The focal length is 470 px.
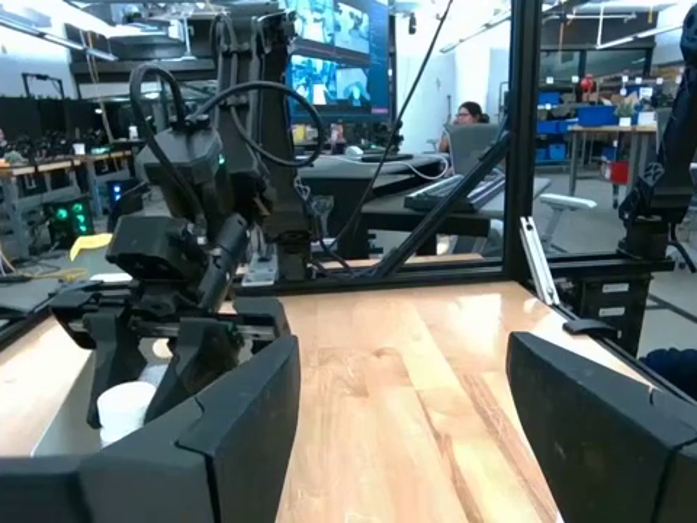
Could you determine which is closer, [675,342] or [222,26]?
[222,26]

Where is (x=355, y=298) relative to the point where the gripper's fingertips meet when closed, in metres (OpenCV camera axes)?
(-0.003, 0.035, 0.594)

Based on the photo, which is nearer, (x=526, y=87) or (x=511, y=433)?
(x=511, y=433)

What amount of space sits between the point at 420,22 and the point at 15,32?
3645mm

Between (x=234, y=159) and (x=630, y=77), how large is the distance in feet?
17.508

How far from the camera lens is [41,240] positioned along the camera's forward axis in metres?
3.833

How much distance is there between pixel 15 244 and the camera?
367.3cm

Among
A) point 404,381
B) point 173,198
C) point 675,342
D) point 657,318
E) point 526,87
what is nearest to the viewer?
point 173,198

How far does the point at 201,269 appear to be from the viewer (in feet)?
1.172

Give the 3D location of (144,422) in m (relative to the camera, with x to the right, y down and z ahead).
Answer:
(-0.132, 0.104, 0.305)

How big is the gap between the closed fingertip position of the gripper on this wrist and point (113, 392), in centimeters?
27.4

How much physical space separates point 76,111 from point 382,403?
472.4 cm

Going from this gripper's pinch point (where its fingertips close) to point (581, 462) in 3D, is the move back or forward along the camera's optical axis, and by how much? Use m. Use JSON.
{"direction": "back", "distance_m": 0.033}

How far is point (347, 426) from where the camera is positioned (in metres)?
0.410

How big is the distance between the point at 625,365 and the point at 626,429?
1.634 feet

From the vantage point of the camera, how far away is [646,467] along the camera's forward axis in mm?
61

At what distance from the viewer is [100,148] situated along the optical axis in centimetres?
443.7

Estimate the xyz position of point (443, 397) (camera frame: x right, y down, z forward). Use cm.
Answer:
(9.1, 12.9, 44.5)

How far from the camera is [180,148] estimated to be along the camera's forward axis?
0.363 metres

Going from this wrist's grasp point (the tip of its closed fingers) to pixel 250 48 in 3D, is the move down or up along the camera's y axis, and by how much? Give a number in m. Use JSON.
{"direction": "up", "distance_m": 0.244}

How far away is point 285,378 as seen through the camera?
3.49 inches

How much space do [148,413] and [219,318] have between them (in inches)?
3.11

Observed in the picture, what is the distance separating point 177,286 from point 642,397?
12.99 inches

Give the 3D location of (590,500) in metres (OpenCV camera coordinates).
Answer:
(0.039, 0.039, 0.074)

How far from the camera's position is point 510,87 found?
0.689m

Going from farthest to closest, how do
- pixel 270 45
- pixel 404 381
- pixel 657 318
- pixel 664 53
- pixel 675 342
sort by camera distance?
pixel 664 53 > pixel 657 318 > pixel 675 342 > pixel 270 45 > pixel 404 381

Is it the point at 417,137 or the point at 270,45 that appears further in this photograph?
the point at 417,137
